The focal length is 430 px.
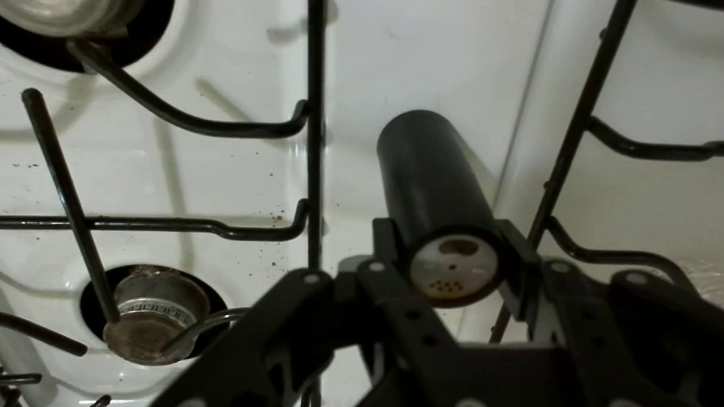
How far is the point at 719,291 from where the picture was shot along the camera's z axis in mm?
300

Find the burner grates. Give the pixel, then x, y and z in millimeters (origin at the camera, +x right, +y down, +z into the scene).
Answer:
(315,165), at (-26, -21, 241)

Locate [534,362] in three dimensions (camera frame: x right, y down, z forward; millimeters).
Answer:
(36, 33, 92)

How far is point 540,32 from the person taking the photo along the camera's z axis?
0.215 m

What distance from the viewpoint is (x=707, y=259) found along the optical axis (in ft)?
0.938

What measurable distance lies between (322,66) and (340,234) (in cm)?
9.8

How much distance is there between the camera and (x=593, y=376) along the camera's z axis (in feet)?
0.250

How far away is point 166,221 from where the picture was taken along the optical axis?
0.854ft

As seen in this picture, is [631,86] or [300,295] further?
[631,86]

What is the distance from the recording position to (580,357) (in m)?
0.083

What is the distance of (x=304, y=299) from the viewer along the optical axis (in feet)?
0.359

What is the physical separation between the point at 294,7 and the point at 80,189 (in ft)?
0.538

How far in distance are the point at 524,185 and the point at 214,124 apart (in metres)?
0.174

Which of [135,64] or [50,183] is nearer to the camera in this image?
[135,64]

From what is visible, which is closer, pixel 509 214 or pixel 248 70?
pixel 248 70

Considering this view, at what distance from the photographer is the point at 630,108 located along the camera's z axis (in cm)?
23.1

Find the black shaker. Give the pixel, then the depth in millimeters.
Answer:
[429, 170], 174 millimeters

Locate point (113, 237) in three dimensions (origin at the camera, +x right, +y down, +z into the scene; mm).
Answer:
(-156, 21, 273)

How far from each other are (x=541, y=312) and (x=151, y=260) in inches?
9.95
